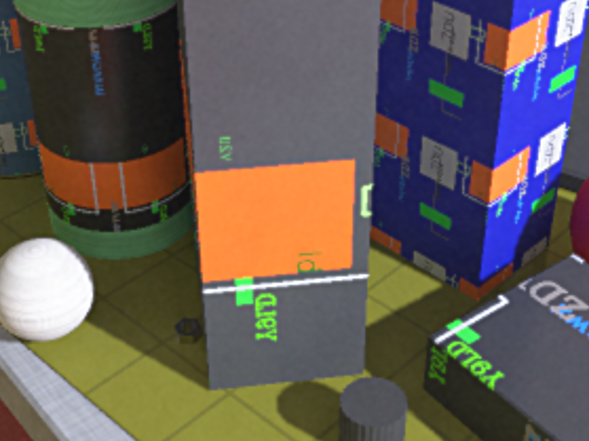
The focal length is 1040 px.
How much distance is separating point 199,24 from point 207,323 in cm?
11.8

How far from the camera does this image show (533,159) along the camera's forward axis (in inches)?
16.16

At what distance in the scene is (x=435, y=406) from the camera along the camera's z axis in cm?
38.6

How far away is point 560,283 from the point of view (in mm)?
396

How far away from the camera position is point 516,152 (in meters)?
0.398

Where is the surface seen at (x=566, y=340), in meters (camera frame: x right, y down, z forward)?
(0.097, 0.042, 0.372)

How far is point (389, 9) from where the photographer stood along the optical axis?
392mm

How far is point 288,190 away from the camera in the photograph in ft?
1.117

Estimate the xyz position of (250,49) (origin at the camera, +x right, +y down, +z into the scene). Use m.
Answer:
(-0.013, -0.051, 0.307)

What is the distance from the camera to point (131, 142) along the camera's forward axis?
419mm

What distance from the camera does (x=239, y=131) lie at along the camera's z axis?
32.4 cm
